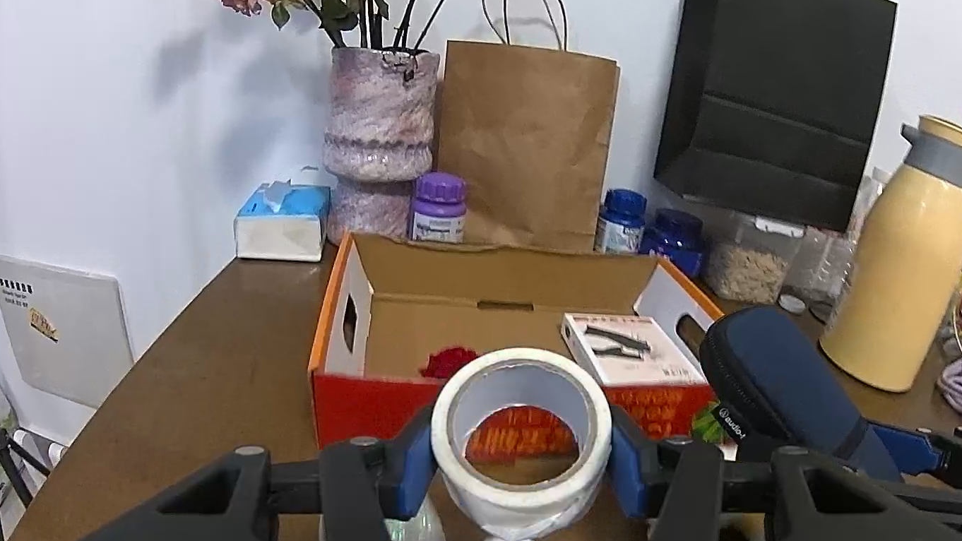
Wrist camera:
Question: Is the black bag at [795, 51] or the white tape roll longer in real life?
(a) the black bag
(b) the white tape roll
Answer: (a) the black bag

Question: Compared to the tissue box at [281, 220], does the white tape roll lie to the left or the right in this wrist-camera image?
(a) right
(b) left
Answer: (a) right

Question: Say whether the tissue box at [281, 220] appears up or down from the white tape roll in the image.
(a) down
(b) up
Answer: (b) up

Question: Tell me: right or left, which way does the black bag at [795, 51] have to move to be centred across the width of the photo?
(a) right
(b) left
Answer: (b) left

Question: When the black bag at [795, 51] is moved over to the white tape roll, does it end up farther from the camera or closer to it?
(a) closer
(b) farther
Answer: (a) closer

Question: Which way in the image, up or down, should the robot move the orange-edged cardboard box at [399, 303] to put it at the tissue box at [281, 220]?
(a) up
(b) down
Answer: (a) up

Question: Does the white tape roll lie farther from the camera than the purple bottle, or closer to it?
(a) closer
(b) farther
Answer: (a) closer

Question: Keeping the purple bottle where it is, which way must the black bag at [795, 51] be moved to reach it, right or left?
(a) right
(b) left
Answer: (b) left

